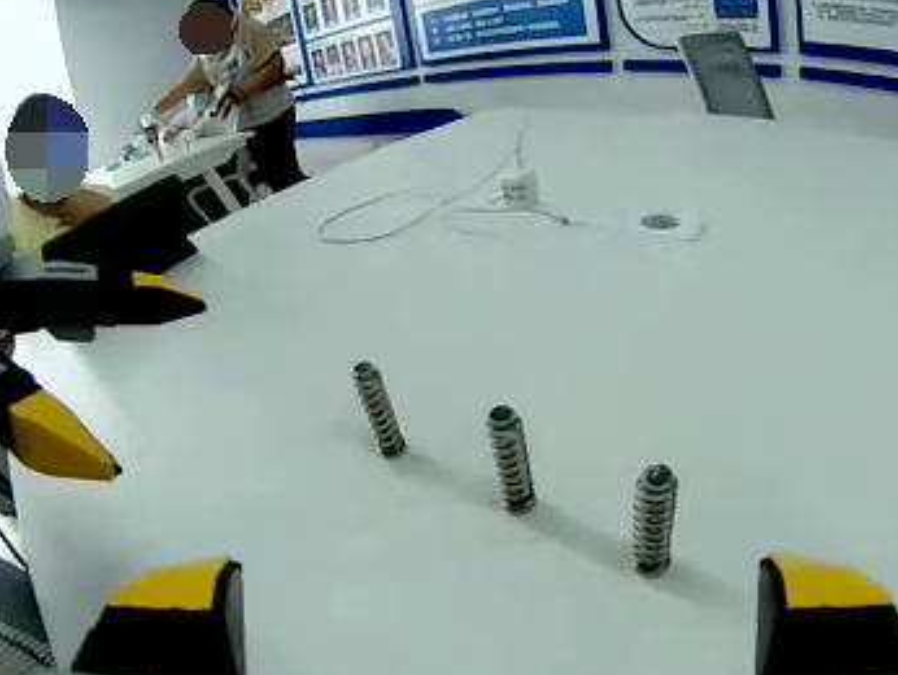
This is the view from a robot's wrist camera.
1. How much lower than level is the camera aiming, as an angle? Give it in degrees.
31 deg.
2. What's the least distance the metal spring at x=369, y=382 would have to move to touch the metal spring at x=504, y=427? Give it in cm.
7.2 centimetres.
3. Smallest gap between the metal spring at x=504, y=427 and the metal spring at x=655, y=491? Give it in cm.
5.6 centimetres.
